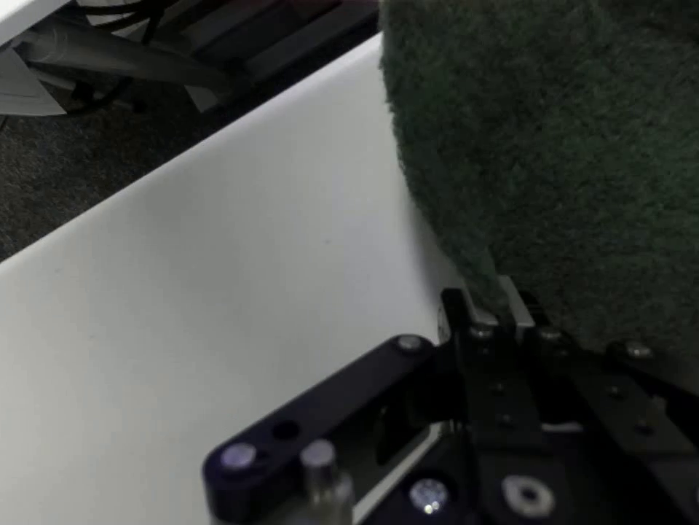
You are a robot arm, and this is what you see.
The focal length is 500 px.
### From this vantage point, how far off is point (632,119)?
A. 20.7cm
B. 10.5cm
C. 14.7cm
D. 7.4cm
C. 14.7cm

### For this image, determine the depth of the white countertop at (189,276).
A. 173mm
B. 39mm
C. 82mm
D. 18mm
A. 173mm

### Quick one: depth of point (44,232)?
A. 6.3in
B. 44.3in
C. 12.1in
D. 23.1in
B. 44.3in

